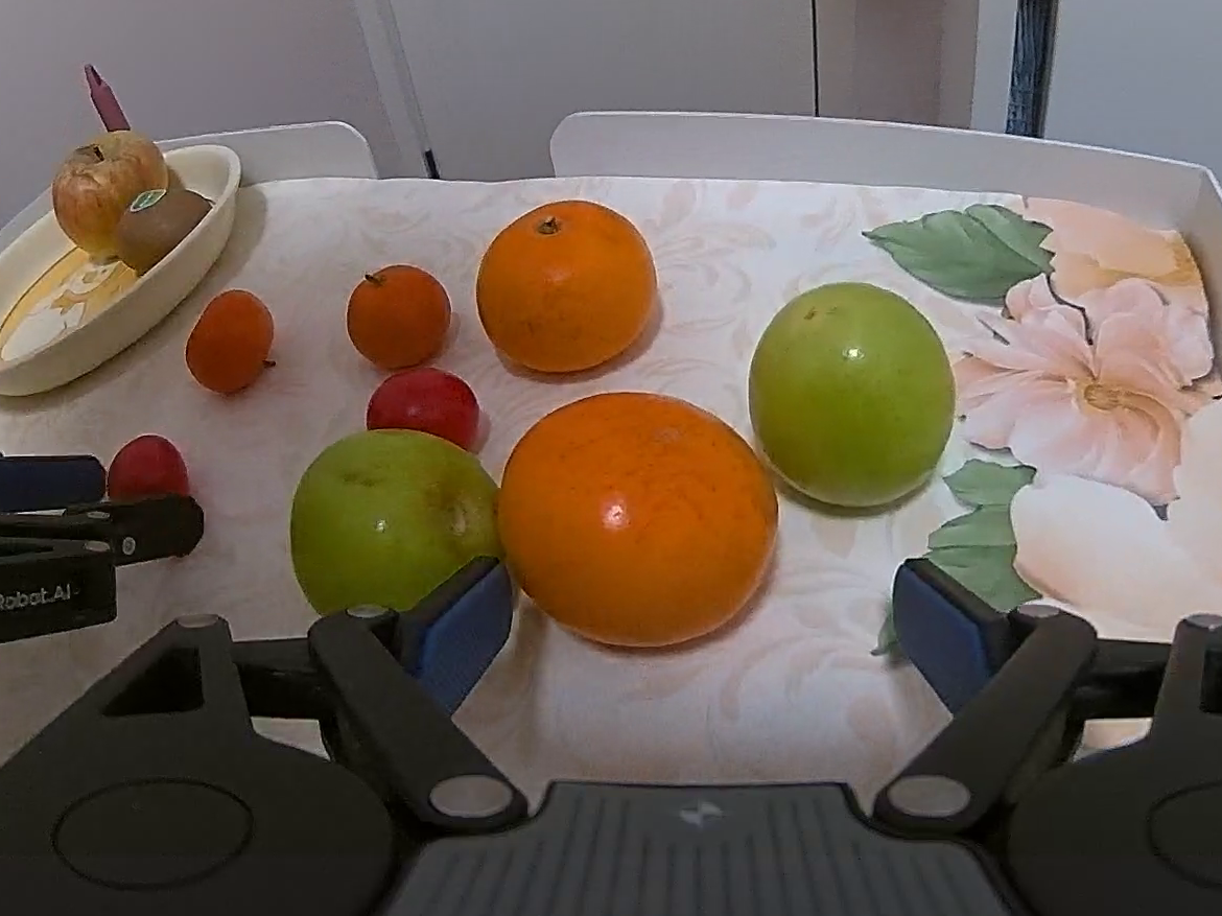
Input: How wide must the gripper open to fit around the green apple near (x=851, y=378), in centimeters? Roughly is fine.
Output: roughly 5 cm
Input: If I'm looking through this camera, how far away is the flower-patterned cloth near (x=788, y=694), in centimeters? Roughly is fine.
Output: roughly 16 cm
